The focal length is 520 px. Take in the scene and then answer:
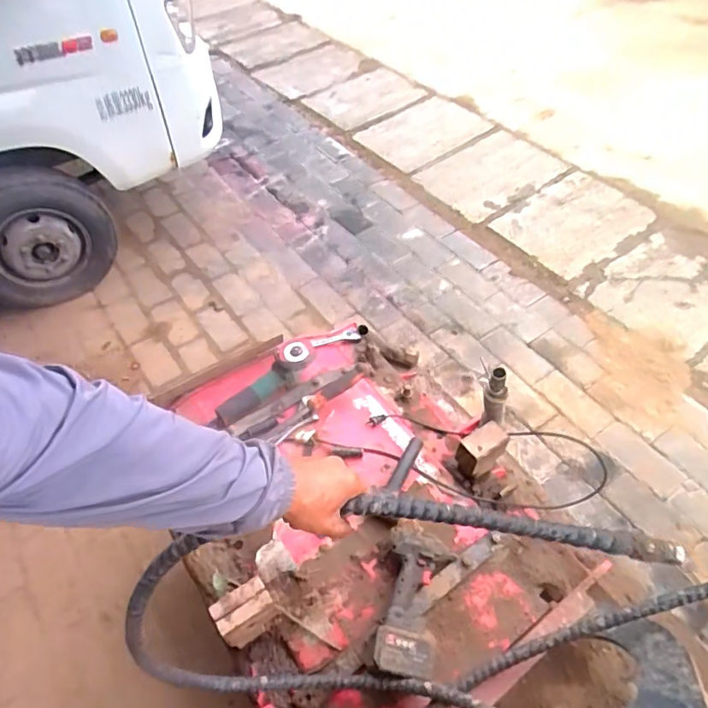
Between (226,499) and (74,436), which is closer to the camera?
(74,436)

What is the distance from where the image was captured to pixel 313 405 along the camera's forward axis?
134.0 centimetres

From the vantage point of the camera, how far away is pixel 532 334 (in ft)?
7.973

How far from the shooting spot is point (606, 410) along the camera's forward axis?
2197 millimetres

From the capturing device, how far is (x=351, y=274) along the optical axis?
264.6cm

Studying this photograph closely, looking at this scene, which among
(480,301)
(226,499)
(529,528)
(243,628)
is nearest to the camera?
(226,499)

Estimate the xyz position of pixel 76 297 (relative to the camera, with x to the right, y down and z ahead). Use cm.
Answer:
(-129.2, -26.5, 241.4)

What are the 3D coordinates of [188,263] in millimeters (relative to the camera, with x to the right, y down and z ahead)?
(-851, -464, 2668)

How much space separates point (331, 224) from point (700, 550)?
2226mm

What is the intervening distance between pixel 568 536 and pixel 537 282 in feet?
7.613

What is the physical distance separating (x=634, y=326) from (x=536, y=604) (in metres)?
1.881

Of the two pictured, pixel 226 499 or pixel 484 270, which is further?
pixel 484 270

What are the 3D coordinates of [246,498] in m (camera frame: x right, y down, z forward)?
(-0.098, 0.133, 0.475)

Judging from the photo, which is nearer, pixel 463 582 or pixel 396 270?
pixel 463 582

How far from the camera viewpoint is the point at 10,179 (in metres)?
2.084

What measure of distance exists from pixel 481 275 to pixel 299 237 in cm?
102.2

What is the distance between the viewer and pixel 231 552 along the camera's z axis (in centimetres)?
117.1

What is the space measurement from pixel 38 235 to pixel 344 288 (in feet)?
4.413

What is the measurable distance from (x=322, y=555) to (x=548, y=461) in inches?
47.59

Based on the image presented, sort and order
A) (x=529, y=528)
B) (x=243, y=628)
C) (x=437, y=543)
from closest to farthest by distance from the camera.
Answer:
(x=529, y=528), (x=243, y=628), (x=437, y=543)

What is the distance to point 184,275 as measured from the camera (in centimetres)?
260.2

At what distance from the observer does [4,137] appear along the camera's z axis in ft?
5.926

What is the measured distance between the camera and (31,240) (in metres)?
2.149
